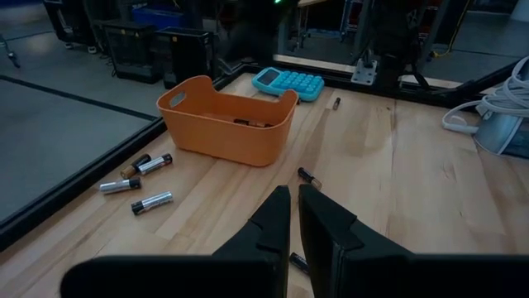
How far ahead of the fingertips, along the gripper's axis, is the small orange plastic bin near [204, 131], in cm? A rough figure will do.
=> Approx. 29 centimetres
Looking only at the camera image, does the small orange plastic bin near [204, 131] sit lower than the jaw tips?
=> No
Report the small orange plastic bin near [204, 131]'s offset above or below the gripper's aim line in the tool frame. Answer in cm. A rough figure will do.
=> Down: 5 centimetres
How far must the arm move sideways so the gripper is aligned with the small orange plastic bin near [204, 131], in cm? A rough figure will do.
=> Left: 10 centimetres
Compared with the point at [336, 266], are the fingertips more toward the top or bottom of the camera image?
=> Top
